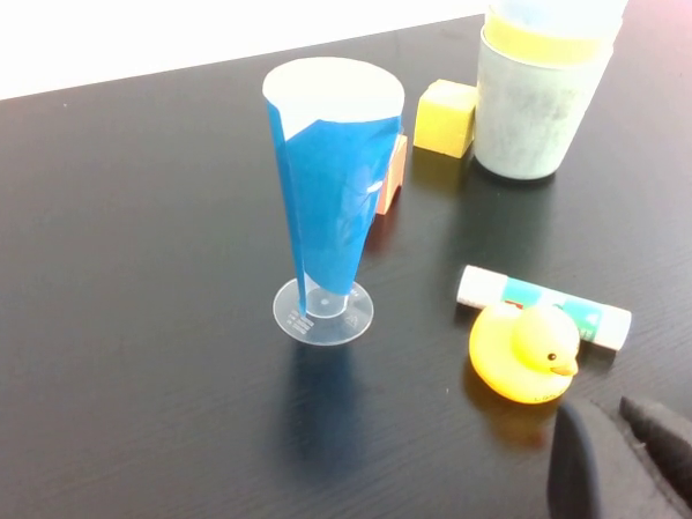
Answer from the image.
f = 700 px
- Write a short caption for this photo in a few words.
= Toy duck, blue-wrapped cup and small items on a dark table
- i need the depth for the spot at pixel (453, 164)
(in cm) Just the number.
= 50.1
- distance camera the rubber duck seen at (523, 351)
(in cm) Just the number.
= 31.8
- I want to know how far the spot at pixel (64, 208) is from the camera. (in cm) Just the number.
= 43.4
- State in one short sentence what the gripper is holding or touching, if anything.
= The gripper does not appear to be holding or touching anything.
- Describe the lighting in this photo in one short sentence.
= The lighting is very bright, with the background at the top washed out to white.
